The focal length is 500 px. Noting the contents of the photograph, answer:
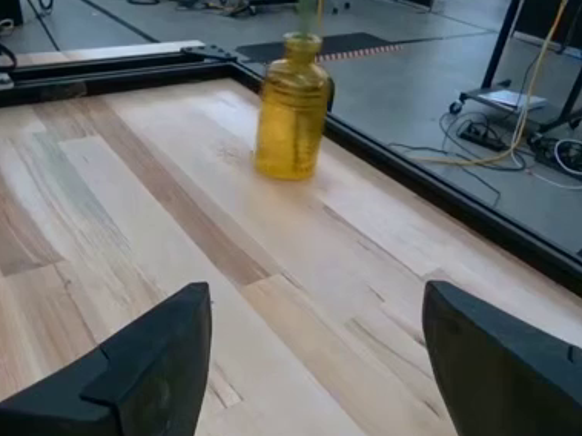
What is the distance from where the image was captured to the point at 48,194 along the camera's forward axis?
411mm

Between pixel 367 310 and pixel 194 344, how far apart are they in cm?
27.5

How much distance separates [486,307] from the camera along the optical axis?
9.1cm

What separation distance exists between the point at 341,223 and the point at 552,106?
306.6 cm

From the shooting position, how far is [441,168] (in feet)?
8.092

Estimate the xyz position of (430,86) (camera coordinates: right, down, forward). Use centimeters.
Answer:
(96.8, -91.0, 346.3)

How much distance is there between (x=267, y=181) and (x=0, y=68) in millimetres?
351

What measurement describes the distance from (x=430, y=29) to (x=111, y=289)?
5.126 m

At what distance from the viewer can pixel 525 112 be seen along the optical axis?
2778 millimetres

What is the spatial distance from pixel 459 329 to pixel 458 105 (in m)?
3.238

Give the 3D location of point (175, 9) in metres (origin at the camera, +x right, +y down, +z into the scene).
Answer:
(-1.030, -1.857, 4.365)

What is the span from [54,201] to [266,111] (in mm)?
201

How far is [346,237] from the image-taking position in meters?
0.418

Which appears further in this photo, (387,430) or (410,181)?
(410,181)

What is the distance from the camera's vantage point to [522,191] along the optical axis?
2.369m

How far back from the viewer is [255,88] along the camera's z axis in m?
0.664

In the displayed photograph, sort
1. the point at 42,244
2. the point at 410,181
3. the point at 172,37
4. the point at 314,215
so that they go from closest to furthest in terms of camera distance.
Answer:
the point at 42,244 < the point at 314,215 < the point at 410,181 < the point at 172,37

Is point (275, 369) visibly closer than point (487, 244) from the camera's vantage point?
Yes

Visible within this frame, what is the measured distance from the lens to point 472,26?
5111 mm

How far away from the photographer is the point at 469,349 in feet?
0.279

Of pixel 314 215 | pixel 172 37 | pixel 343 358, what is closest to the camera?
pixel 343 358

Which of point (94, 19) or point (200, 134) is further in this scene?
point (94, 19)

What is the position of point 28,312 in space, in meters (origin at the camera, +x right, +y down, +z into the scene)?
(-0.166, 0.060, 0.303)
